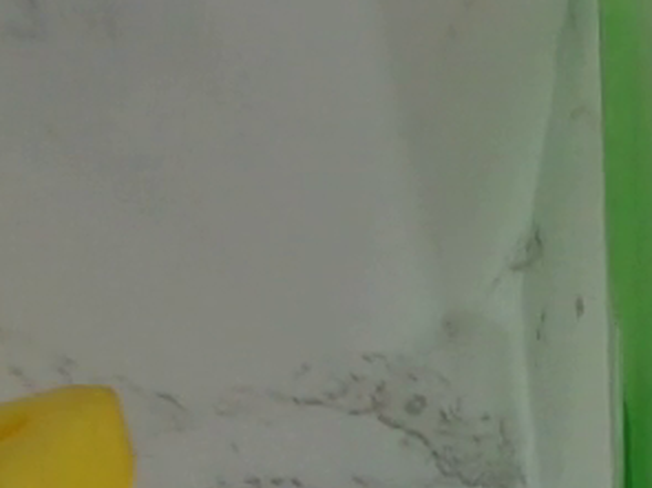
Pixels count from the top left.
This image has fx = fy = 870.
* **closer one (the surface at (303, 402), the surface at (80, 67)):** the surface at (80, 67)
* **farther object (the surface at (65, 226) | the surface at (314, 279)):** the surface at (314, 279)
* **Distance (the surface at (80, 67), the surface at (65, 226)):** 2.2 cm
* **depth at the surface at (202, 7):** 13.6 cm
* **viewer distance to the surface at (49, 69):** 12.3 cm
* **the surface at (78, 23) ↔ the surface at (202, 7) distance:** 2.0 cm
